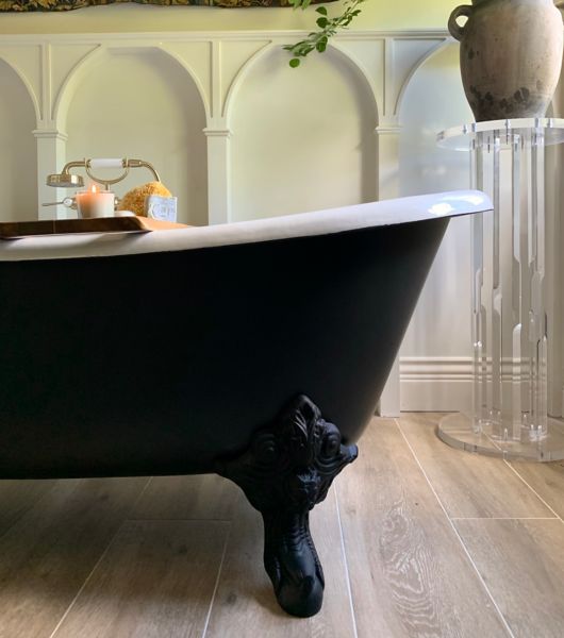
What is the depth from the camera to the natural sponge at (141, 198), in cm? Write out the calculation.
Opposite edges: (123, 211), (161, 182)
Physical size across the view: about 12.4 cm
Apparent size = sqrt((161 - 123)^2 + (211 - 182)^2) = 48 px
Focal length: about 570 px
Distance from the camera = focal length * physical size / apparent size = 570 * 12.4 / 48 = 147.2 cm
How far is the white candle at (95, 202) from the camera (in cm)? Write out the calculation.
Opposite edges: (75, 201), (115, 201)
Physical size across the view: about 8.3 cm
Apparent size = 115 - 75 = 40 px
Distance from the camera = focal length * physical size / apparent size = 570 * 8.3 / 40 = 118.3 cm
